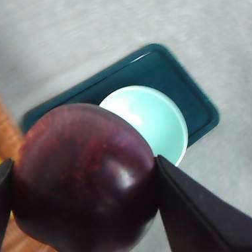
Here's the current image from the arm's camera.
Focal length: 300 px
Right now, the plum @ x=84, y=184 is 1.2 in from the gripper tips.
